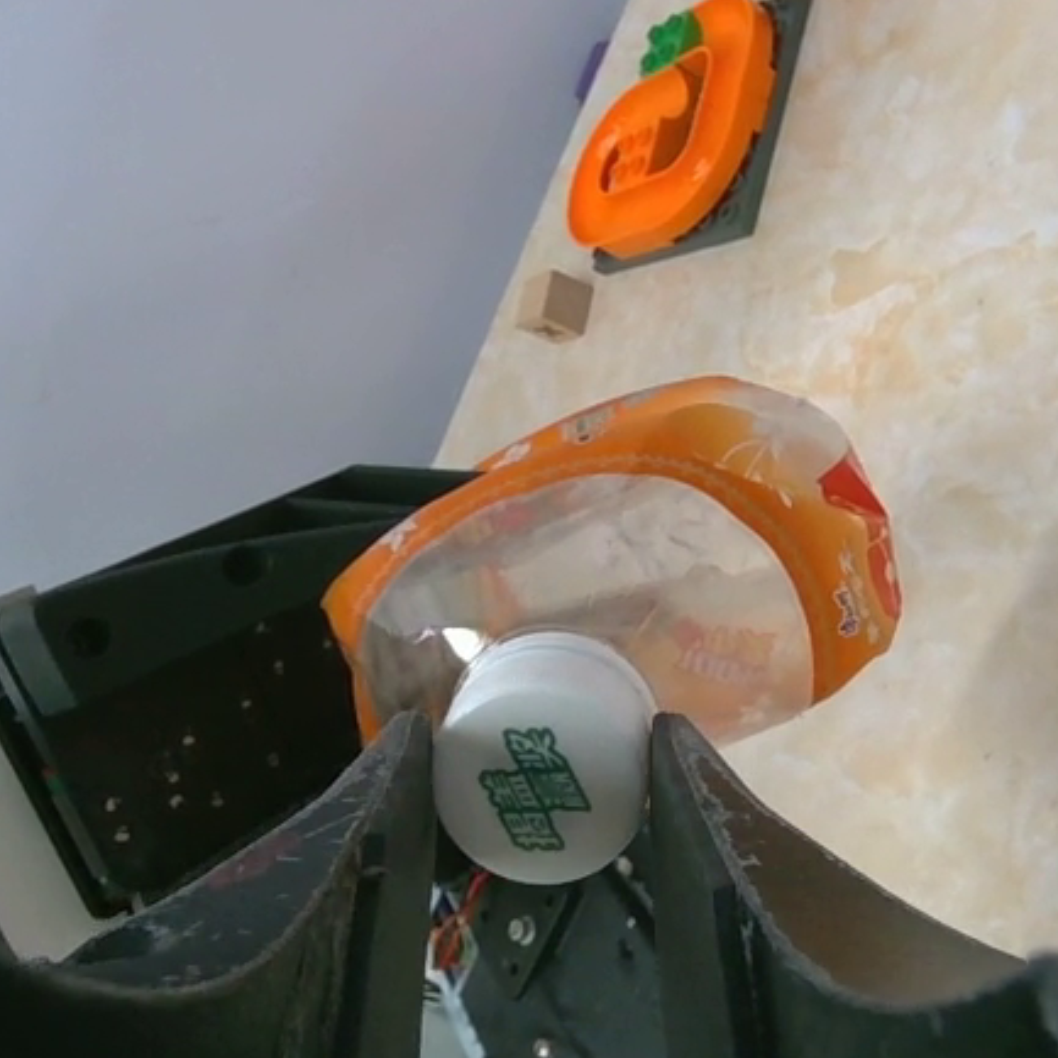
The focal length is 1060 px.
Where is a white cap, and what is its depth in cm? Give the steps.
Location: (543, 731)
Endpoints: (528, 883), (556, 630)
Apparent size = √((556 − 528)² + (883 − 630)²) = 255 px
Actual size ≈ 3.4 cm
Depth = focal length × actual size / apparent size = 1060 × 3.4 / 255 = 14.1 cm
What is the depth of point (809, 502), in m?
0.185
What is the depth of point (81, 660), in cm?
19.2
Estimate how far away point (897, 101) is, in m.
0.444
